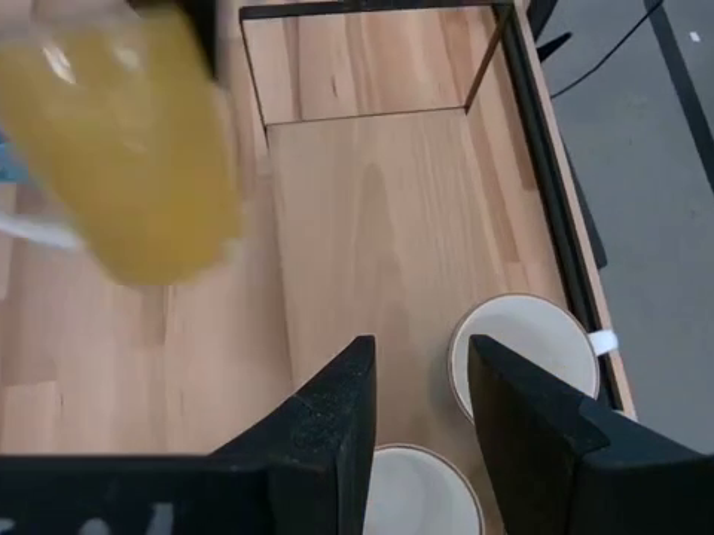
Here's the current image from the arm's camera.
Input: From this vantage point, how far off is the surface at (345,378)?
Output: Around 8.4 centimeters
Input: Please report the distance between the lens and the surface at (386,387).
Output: Around 40.1 centimeters
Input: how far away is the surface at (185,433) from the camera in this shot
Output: Around 42.7 centimeters
